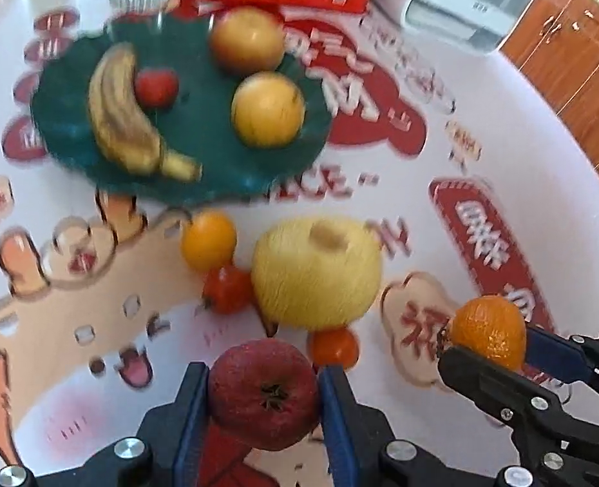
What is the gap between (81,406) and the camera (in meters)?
0.17

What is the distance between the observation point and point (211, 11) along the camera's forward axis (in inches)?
16.61

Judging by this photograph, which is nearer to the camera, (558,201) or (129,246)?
(129,246)

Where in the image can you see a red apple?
[265, 395]

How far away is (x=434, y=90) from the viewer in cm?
47.9

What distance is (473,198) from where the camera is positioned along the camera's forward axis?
374mm

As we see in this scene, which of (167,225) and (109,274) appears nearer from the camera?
(109,274)

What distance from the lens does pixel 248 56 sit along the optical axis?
308 millimetres

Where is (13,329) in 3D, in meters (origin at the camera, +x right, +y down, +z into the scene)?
(-0.159, 0.046, 0.176)

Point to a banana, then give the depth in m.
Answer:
[123,116], 0.234 m

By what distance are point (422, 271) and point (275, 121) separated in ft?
0.51

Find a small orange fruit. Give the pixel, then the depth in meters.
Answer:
(208, 240), 0.220 meters

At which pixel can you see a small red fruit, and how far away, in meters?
(156, 87), 0.266 meters

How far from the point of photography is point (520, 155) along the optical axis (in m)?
0.48

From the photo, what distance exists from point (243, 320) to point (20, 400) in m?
0.14

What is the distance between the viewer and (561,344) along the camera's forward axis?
15.0 centimetres

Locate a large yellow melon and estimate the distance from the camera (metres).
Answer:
(316, 272), 0.194 metres

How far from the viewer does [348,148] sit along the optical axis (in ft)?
1.13

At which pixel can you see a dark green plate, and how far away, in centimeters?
(197, 142), 28.1 centimeters

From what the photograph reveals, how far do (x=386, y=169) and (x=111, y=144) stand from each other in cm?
23.0

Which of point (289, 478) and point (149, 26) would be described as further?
point (149, 26)

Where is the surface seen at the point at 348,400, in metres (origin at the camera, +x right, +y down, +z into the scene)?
(0.013, 0.040, 0.096)

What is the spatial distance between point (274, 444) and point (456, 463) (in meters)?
0.19
